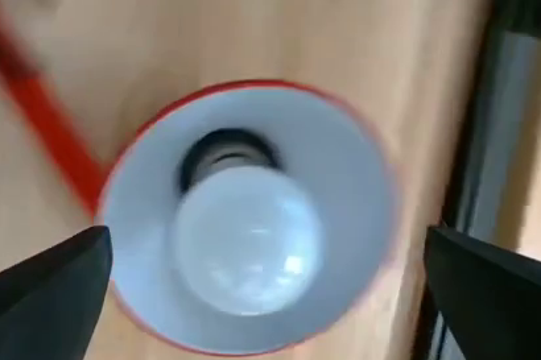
**Question:** How much jaw opening does the lightbulb require, in centimeters? Leave out the unit.
**Answer:** 5.8

